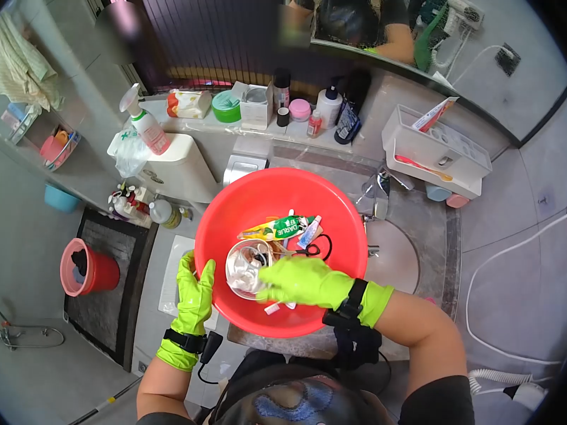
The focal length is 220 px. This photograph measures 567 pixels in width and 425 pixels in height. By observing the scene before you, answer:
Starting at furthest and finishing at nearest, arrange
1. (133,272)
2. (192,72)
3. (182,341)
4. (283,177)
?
(133,272) > (192,72) > (283,177) > (182,341)

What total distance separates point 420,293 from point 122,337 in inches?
67.51

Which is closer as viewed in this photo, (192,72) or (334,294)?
(334,294)

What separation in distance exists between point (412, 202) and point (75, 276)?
1817mm

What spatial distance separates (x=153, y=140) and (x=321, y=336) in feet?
2.25

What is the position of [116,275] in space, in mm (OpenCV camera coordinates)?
(-1189, 459, 1176)

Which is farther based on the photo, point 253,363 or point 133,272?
point 133,272

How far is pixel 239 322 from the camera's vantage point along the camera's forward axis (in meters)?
0.38

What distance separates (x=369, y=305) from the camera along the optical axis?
288 mm

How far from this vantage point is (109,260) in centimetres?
118.4

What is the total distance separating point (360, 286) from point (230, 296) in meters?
0.25

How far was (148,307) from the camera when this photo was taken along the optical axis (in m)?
1.14

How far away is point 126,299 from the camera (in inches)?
43.79

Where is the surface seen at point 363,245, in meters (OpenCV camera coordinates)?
(0.165, 0.068, 0.424)

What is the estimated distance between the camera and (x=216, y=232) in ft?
1.50

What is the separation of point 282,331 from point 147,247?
1.27 m

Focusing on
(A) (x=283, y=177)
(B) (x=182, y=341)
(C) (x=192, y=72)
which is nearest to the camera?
(B) (x=182, y=341)

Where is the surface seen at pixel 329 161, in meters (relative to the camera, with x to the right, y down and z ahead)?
(0.132, -0.143, 0.597)

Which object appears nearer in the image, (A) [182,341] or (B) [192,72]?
(A) [182,341]

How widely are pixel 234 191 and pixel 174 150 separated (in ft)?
0.91

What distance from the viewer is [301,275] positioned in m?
0.34

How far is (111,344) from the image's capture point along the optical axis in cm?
98.9

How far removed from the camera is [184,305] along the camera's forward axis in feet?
1.16
